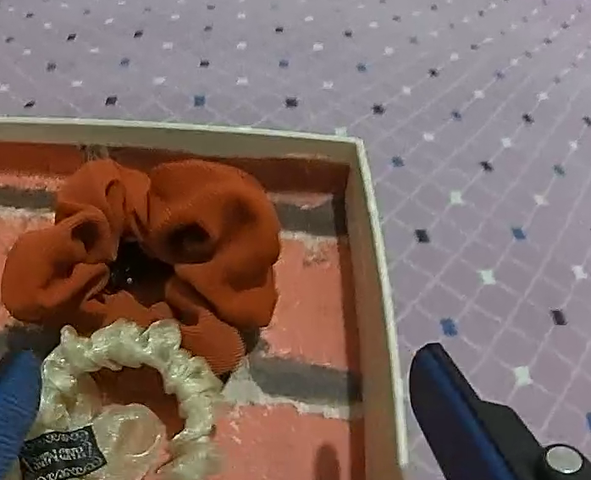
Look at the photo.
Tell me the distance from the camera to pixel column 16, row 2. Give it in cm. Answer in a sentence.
From the lens, pixel column 16, row 2 is about 41 centimetres away.
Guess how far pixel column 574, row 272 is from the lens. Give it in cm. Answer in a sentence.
From the viewpoint of this photo, pixel column 574, row 272 is 23 centimetres away.
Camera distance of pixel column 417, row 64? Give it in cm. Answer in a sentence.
The camera sees pixel column 417, row 64 at a depth of 36 centimetres.
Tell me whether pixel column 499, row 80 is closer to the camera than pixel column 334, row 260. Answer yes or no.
no
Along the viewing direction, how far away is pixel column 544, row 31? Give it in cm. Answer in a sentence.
Pixel column 544, row 31 lies at roughly 45 centimetres from the camera.
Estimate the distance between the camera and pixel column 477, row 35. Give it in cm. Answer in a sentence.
Looking through the camera, pixel column 477, row 35 is about 41 centimetres away.
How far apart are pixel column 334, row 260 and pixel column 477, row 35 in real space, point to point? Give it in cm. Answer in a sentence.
Going straight from pixel column 334, row 260 to pixel column 477, row 35 covers 30 centimetres.
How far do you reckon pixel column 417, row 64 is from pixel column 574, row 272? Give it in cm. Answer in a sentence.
A straight line from pixel column 417, row 64 to pixel column 574, row 272 would be 20 centimetres long.
